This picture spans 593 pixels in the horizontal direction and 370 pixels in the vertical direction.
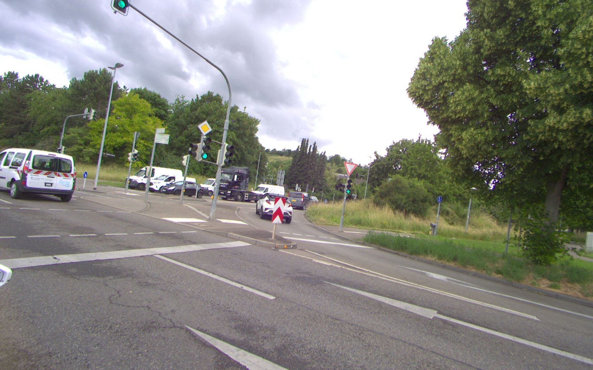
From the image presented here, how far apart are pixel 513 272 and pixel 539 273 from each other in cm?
80

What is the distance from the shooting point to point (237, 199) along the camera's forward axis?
3333cm

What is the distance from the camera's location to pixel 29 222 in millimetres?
7325

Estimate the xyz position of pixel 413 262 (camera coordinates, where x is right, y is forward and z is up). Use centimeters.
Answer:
(399, 1053, -230)

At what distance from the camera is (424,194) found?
86.5ft

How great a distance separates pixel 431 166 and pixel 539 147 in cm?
2536

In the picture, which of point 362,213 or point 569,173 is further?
point 362,213

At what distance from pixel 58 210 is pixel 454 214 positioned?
28315 mm

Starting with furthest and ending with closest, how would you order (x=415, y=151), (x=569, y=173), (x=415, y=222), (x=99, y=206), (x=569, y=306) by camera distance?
(x=415, y=151) > (x=415, y=222) > (x=99, y=206) > (x=569, y=173) > (x=569, y=306)

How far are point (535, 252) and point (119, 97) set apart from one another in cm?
5735

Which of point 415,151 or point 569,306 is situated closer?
point 569,306

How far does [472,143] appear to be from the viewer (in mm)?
9317

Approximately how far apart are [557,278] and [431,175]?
2577cm

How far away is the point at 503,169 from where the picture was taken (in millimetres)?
12461

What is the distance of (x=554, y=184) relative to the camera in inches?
403

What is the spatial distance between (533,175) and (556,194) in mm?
930

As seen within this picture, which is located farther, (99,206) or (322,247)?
(99,206)

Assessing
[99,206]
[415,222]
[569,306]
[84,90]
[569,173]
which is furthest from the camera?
[84,90]

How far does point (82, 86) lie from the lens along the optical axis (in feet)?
153

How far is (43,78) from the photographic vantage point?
56.6 meters

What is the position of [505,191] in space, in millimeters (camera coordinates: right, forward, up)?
(7833, 11480, 57)

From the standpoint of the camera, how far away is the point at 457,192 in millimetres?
33868

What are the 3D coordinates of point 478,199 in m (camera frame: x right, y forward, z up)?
(7.19, 12.14, -0.24)
